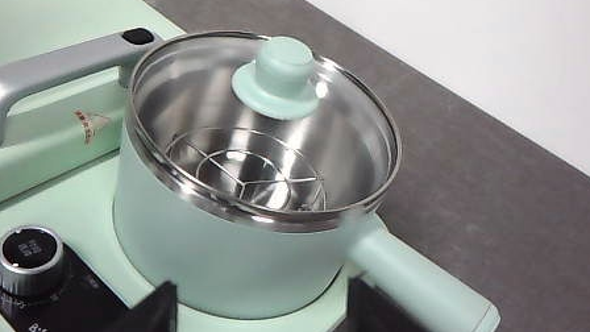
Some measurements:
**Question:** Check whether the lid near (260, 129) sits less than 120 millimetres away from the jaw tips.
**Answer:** no

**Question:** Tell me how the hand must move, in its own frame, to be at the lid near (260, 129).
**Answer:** 1 millimetre to the left, 52 millimetres down, 266 millimetres forward

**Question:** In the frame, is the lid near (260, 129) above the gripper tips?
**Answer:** yes

